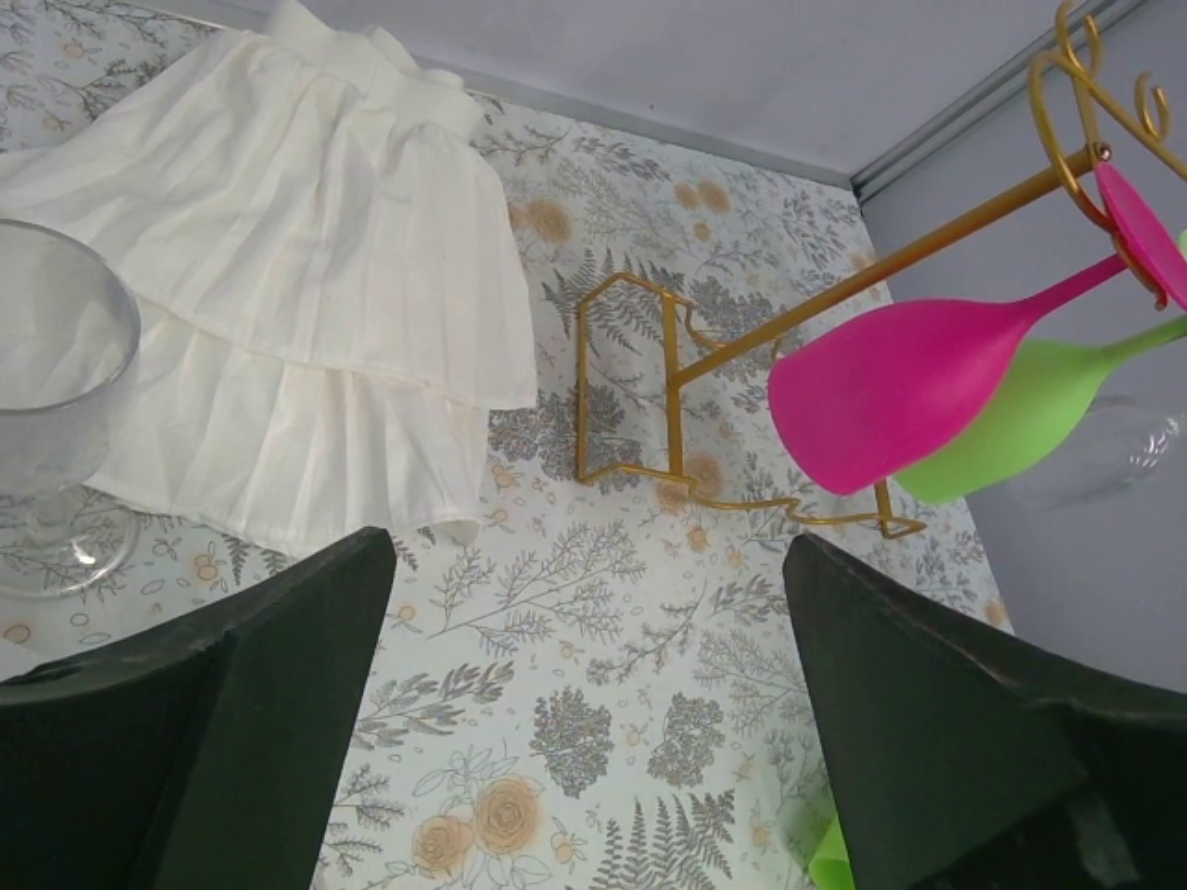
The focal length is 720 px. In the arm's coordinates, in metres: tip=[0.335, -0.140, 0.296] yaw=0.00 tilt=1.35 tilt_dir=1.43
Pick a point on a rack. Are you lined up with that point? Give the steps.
Rack: pixel (1147, 125)
Spot straight below the gripper: (280, 688)
Gap right in the image ≈ 0.277 m
Gap up in the image ≈ 0.241 m
Image right, in the arm's axes = (cos(yaw), sin(yaw)) = (cos(0.00), sin(0.00)) = (1.000, 0.000)
Image up, in the arm's axes = (-sin(yaw), cos(yaw)) = (0.000, 1.000)
Move = gap right × image right + gap up × image up = 0.277 × (1.000, 0.000) + 0.241 × (0.000, 1.000) = (0.277, 0.241) m
New position = tip + move = (0.335, -0.140) + (0.277, 0.241) = (0.612, 0.101) m
Length of the move = √(0.277² + 0.241²) = 0.367 m
Lined up (within 0.02 m)? 0.367 ≥ 0.02, so no
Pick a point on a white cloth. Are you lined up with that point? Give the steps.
White cloth: pixel (293, 208)
Spot straight below the gripper: (280, 688)
Gap right in the image ≈ -0.048 m
Gap up in the image ≈ 0.254 m
Image right, in the arm's axes = (cos(yaw), sin(yaw)) = (cos(0.00), sin(0.00)) = (1.000, 0.000)
Image up, in the arm's axes = (-sin(yaw), cos(yaw)) = (0.000, 1.000)
Move = gap right × image right + gap up × image up = -0.048 × (1.000, 0.000) + 0.254 × (0.000, 1.000) = (-0.048, 0.254) m
New position = tip + move = (0.335, -0.140) + (-0.048, 0.254) = (0.287, 0.114) m
Length of the move = √((-0.048)² + 0.254²) = 0.258 m
Lined up (within 0.02 m)? 0.258 ≥ 0.02, so no
